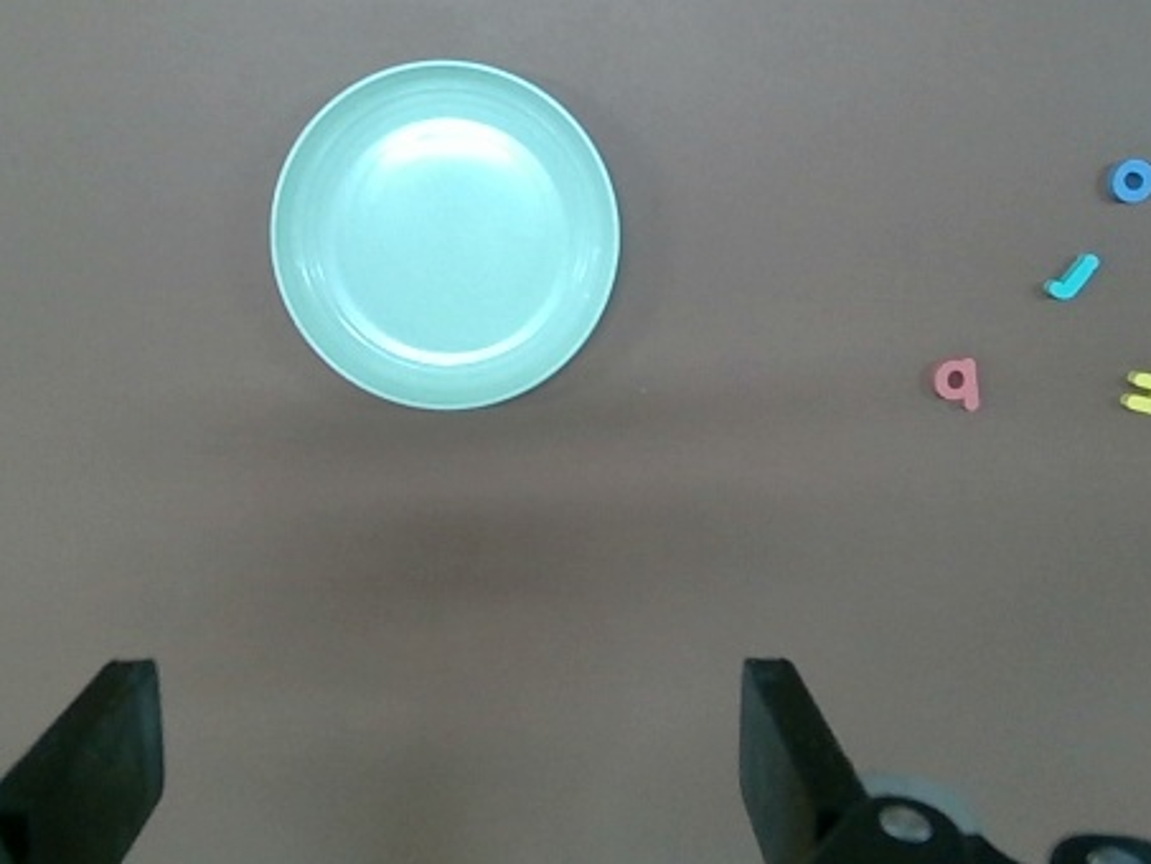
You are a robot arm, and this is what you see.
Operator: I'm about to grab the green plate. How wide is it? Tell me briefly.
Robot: About 196mm across.
